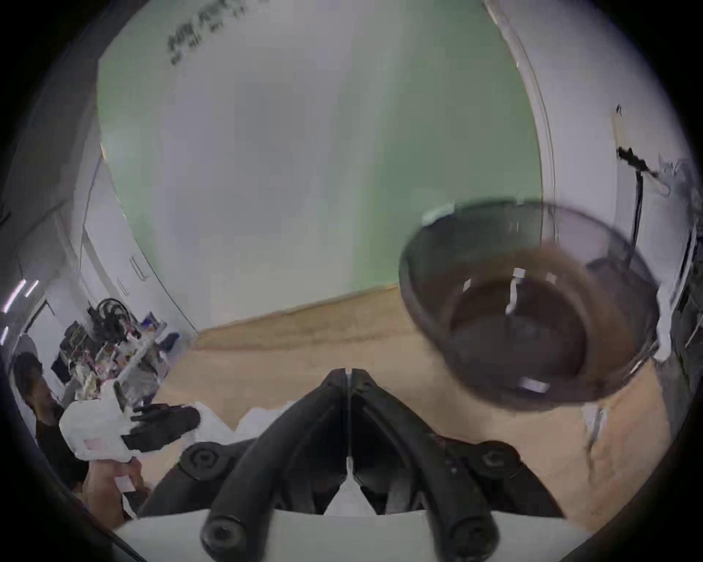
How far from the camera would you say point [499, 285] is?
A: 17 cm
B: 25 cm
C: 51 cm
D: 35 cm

D

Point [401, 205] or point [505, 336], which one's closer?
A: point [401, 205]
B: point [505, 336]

B

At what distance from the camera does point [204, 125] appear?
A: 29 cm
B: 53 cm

A

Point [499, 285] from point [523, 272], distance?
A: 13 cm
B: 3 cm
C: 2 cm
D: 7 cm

D

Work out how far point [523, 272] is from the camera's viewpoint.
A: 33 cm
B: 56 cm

A

